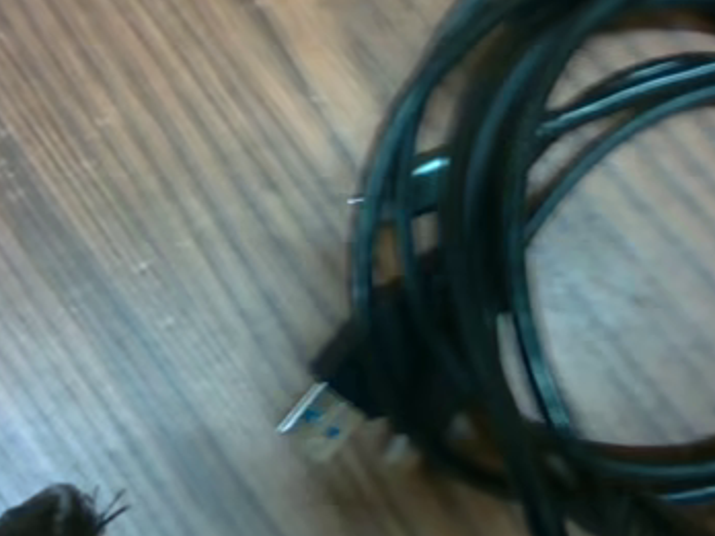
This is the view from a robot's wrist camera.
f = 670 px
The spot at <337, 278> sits 5 in from the camera.
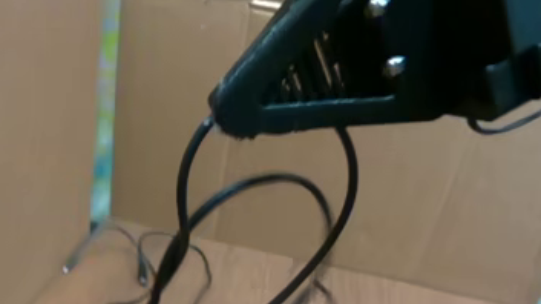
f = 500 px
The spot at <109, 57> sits 32 in from the camera.
